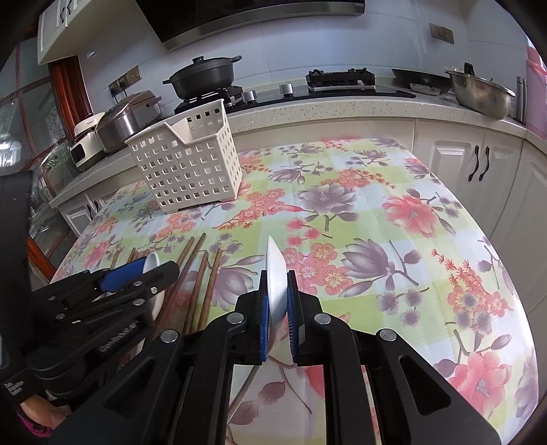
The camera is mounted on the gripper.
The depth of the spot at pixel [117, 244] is 11.9 inches.
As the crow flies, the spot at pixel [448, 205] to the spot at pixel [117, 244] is 20.9 inches.
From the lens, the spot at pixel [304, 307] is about 3.5 inches away.
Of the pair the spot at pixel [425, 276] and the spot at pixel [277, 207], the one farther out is the spot at pixel [277, 207].
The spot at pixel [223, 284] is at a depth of 8.0 inches.
